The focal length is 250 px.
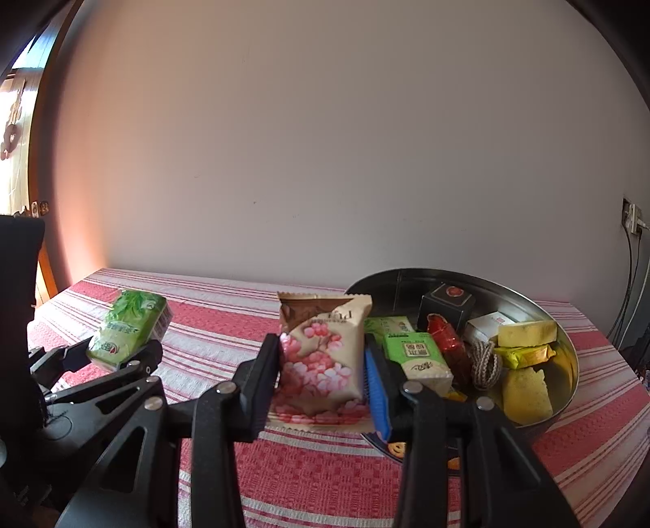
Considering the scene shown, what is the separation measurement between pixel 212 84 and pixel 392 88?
30.8cm

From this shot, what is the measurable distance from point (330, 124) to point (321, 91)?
0.059 m

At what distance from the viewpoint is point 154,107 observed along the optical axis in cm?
33.9

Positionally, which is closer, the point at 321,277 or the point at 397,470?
the point at 397,470

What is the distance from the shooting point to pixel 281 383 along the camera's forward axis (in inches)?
3.84

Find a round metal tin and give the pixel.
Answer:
(565, 345)

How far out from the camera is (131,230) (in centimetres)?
45.6

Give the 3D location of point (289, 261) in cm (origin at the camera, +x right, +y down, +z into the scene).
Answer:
(-4.7, -2.7, 42.1)

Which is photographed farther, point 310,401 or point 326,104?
point 326,104

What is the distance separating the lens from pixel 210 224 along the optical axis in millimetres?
419

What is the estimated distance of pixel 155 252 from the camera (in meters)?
0.464

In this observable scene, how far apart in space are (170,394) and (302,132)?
38.5cm

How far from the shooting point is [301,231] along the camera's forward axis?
399mm

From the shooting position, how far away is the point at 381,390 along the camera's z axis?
0.252 ft

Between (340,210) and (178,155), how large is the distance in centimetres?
32.4

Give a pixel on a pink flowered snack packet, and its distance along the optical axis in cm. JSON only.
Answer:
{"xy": [325, 358], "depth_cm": 10.1}

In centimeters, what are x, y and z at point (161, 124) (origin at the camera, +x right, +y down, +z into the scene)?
(-31.1, -30.7, 35.4)

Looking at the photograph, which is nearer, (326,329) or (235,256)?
(326,329)

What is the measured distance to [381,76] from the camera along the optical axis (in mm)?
277
